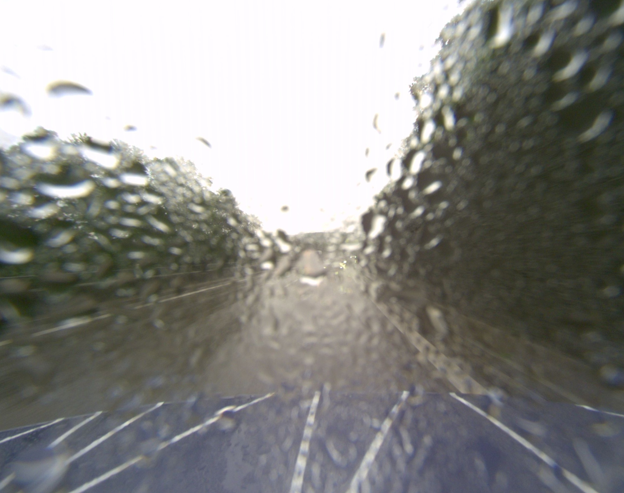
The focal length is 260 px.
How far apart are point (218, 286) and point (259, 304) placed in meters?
7.40

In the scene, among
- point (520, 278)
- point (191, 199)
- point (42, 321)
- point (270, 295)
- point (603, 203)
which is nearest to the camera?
point (603, 203)

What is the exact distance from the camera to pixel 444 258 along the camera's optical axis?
741 cm

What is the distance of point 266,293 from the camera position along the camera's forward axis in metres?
12.4

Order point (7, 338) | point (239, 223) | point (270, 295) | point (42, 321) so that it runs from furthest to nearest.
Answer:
point (239, 223) → point (270, 295) → point (42, 321) → point (7, 338)

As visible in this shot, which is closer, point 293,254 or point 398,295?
point 398,295

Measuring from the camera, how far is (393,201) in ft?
59.5

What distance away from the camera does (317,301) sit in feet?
30.0

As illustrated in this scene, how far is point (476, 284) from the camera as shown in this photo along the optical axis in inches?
218

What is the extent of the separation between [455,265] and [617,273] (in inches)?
148

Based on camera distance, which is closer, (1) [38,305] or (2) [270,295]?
(1) [38,305]

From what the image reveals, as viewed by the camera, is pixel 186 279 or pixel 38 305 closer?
pixel 38 305

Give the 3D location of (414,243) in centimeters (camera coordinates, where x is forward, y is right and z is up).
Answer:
(1060, 419, 12)

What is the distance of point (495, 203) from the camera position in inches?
220

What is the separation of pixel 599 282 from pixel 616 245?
466 mm

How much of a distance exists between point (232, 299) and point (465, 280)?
8714mm

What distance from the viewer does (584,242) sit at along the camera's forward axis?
11.1 feet

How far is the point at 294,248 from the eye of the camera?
2640 inches

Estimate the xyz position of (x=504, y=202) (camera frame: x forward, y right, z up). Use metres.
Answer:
(5.28, 3.91, 0.89)

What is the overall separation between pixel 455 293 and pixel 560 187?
3110 mm

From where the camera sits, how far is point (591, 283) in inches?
124

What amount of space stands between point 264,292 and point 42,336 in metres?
7.58

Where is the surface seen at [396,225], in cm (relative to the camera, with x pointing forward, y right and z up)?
(1512, 487, 118)
